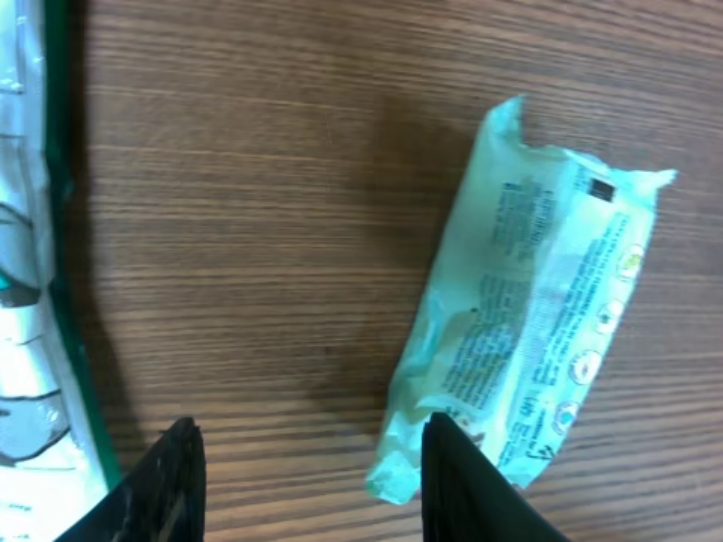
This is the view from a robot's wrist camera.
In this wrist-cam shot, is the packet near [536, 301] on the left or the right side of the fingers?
right
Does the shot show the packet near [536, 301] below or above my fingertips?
above
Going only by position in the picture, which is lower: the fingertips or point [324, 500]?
point [324, 500]
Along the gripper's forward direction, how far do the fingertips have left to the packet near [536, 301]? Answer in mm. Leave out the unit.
60
